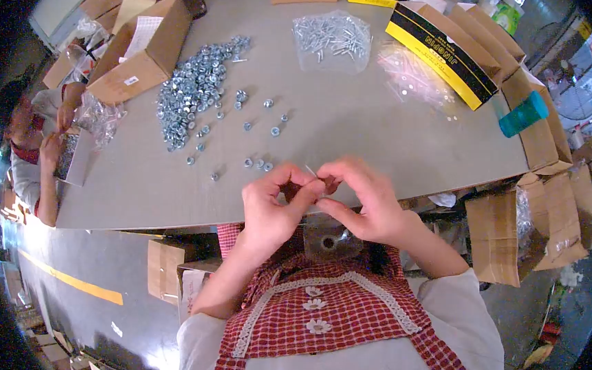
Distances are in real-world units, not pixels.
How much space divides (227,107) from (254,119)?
2.70 inches

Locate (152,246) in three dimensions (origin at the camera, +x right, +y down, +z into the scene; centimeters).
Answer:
(-71.0, 30.5, 83.5)

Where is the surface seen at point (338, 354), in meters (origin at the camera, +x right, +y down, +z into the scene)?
(0.040, 0.171, 0.158)

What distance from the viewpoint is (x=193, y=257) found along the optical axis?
0.823 meters

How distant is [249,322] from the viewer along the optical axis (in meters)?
0.218

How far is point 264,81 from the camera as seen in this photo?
389 mm

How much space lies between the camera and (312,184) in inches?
10.19

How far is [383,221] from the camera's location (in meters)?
0.239

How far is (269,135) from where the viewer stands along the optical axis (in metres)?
0.358

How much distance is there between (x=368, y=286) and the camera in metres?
0.259

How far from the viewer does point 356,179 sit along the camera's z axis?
0.230 meters

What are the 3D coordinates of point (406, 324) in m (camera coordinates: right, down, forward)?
(0.120, 0.158, 0.175)

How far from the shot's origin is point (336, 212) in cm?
25.5

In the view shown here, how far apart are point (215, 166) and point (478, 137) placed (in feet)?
1.887

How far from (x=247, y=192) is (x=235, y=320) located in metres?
0.178
